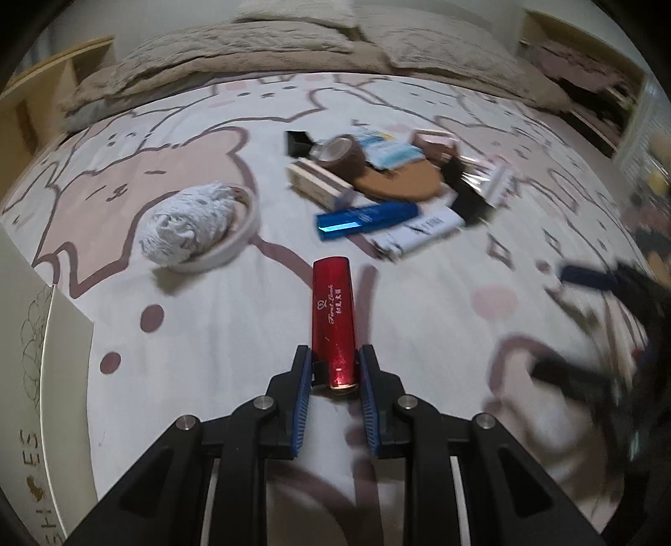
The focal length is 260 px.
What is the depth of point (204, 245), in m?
0.15
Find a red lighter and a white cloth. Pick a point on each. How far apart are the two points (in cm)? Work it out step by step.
Red lighter: pixel (334, 344), depth ≈ 12.3 cm
White cloth: pixel (185, 224), depth ≈ 13.1 cm
Gap across the image ≈ 10.9 cm
Depth gap = 13.1 - 12.3 = 0.8 cm
Total distance = sqrt(gap across the image^2 + depth gap^2) = sqrt(10.9^2 + 0.8^2) = 10.9 cm
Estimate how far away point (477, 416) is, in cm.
6.7
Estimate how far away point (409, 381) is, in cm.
12.4
